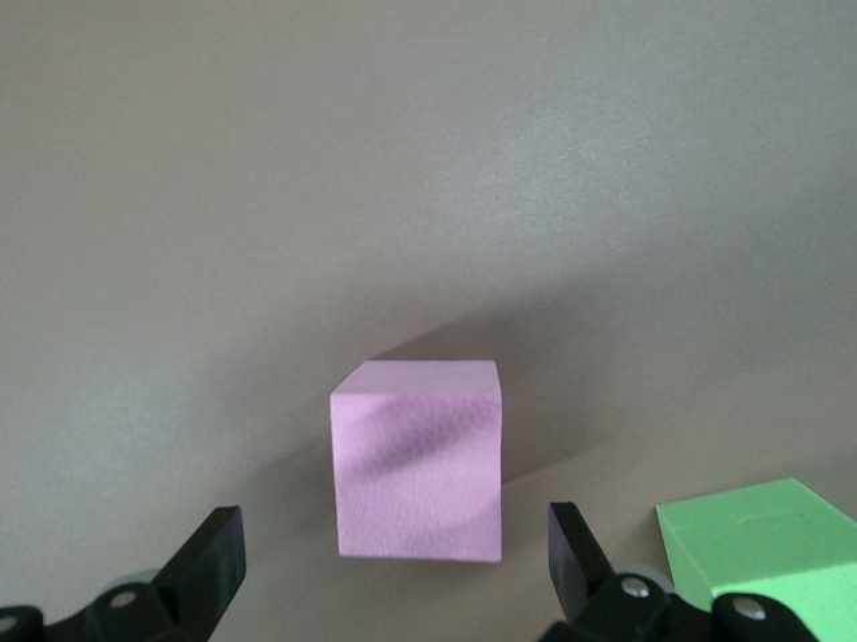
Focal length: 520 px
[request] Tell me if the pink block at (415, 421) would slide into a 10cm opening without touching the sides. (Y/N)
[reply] Y
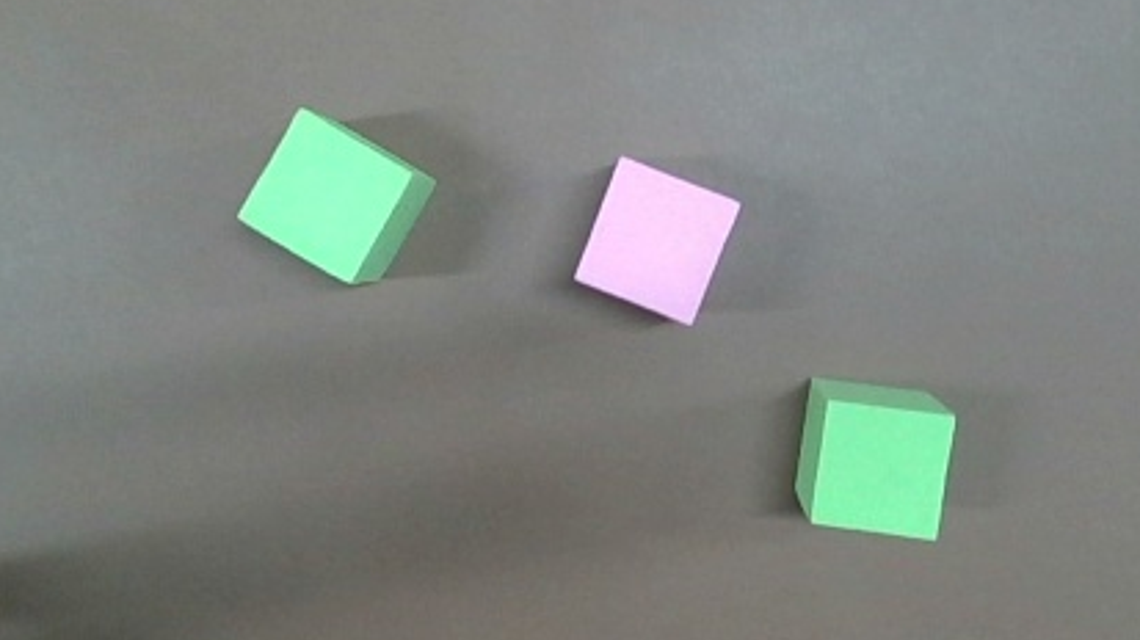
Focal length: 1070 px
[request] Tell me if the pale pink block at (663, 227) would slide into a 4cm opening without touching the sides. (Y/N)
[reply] N
